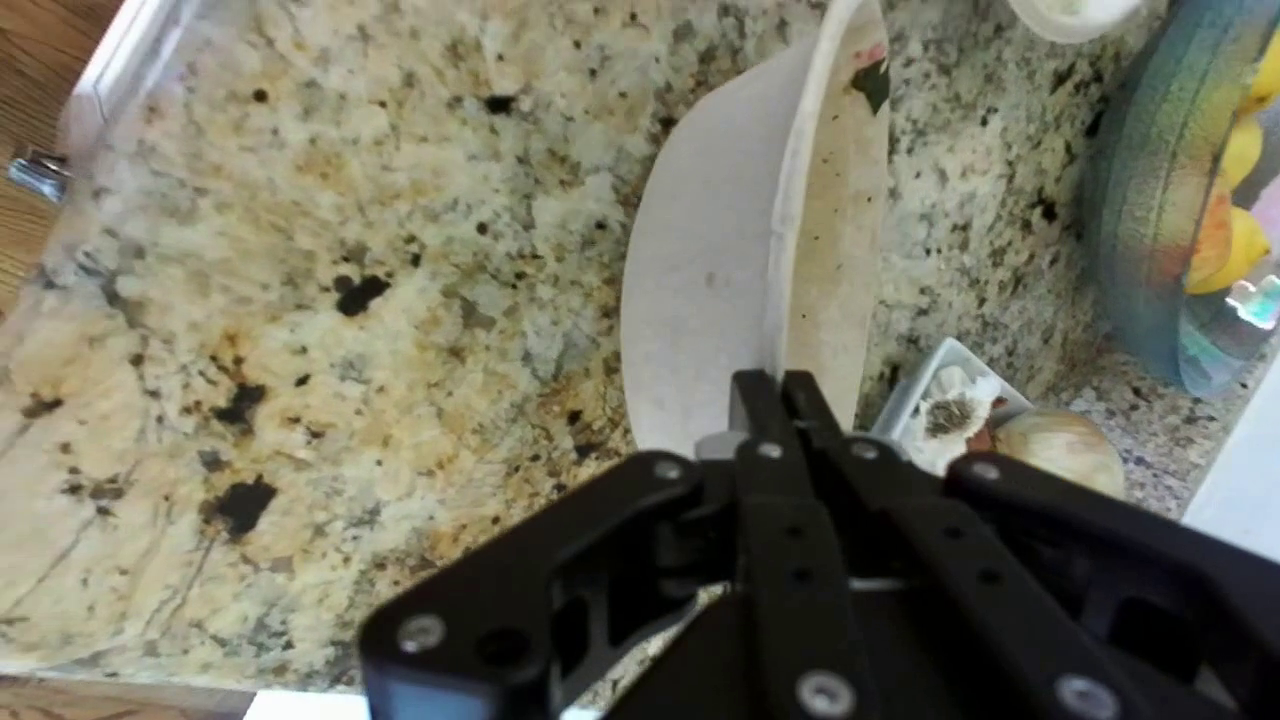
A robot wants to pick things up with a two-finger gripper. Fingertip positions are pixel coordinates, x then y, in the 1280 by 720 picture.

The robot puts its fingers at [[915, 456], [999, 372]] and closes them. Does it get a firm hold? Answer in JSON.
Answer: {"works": false, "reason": "slips"}

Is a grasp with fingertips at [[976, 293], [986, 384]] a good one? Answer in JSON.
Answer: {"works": false, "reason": "slips"}

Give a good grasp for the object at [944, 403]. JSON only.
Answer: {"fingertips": [[888, 447], [974, 343]]}

